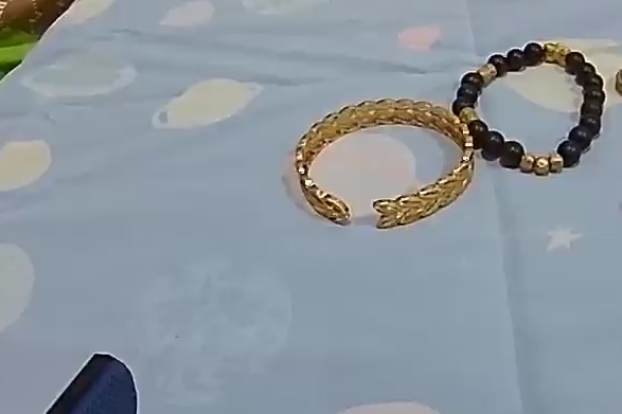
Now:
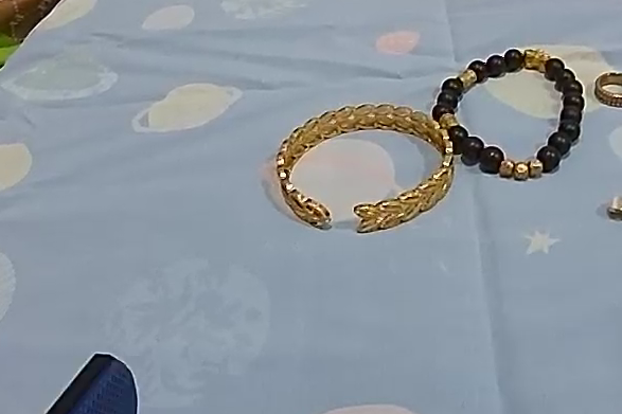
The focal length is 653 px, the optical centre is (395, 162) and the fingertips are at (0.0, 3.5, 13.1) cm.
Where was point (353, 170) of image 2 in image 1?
[373, 165]
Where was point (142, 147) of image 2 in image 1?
[162, 144]
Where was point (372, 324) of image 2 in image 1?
[392, 321]
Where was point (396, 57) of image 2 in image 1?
[417, 52]
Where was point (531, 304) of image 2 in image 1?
[553, 302]
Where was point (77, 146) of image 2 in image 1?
[97, 143]
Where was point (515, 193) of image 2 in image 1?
[536, 188]
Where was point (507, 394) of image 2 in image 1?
[527, 394]
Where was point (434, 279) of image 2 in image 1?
[455, 275]
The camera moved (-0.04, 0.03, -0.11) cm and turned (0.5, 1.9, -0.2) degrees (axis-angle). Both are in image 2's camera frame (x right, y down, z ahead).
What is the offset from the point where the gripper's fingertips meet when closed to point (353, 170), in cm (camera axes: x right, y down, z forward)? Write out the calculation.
In image 1: (373, 165)
Lens distortion: small
Without the rotation = (373, 165) rotated by (-0.5, -1.9, 0.2) degrees = (351, 171)
Disparity in x = 351 - 353 = -2 px, too small to triangulate
Estimated depth ≈ 22.2 cm
Right of the camera = (x - centre x) · depth / focal length = (353 - 395) · 22.2 / 653 = -1.4 cm
Down from the camera = (y - centre y) · depth / focal length = (170 - 162) · 22.2 / 653 = 0.3 cm
From the fingertips = (right, down, depth) - fingertips = (-1.4, 0.3, 22.2) - (0.0, 3.5, 13.1) = (-1.4, -3.2, 9.1) cm
Between the fingers? no
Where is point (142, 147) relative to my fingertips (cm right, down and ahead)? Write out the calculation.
In image 1: (162, 144)
Lens distortion: too large to triangulate
Estimated depth ≈ 24.2 cm
Right of the camera ≈ -9.9 cm
Down from the camera ≈ -0.6 cm
From the fingertips = (right, down, depth) - fingertips = (-9.9, -0.6, 24.2) - (0.0, 3.5, 13.1) = (-9.9, -4.1, 11.1) cm
Between the fingers? no
